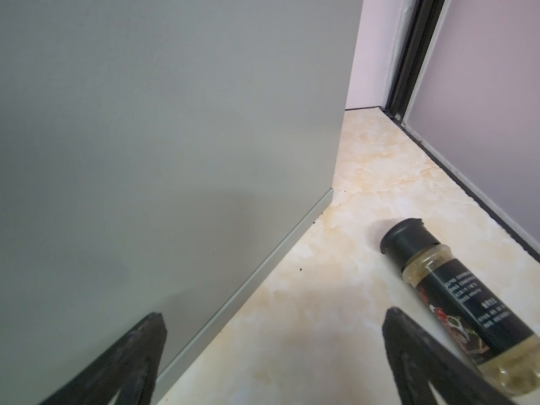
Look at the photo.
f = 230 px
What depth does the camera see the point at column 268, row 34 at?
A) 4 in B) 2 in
A
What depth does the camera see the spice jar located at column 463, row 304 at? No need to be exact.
6 in
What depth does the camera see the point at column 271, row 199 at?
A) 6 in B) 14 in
A
